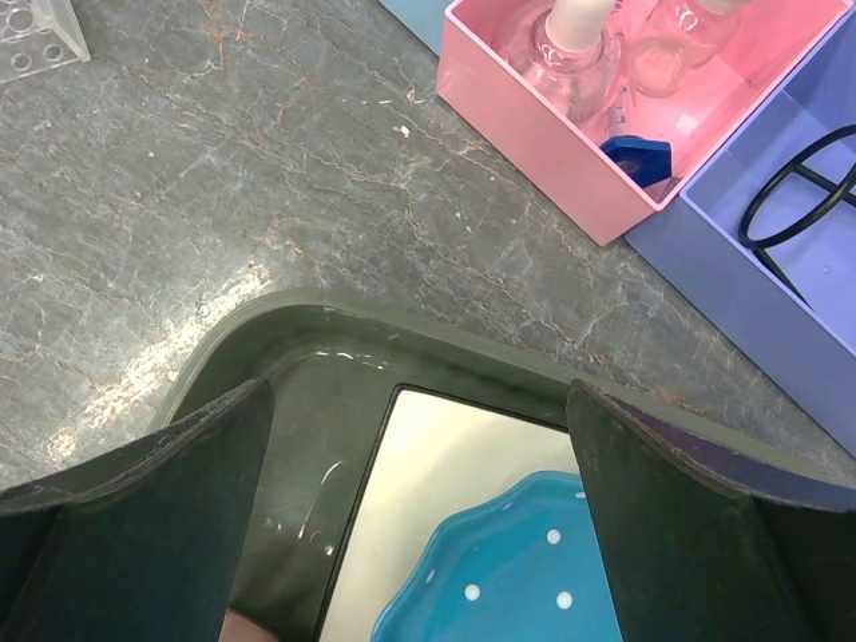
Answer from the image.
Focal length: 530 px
1. Give the lateral move that would center the gripper on the blue dotted plate at (x=510, y=569). Measure in m.
0.04 m right
2. How distant is the pink bin at (x=780, y=30) from the gripper fingertips, in m?
0.33 m
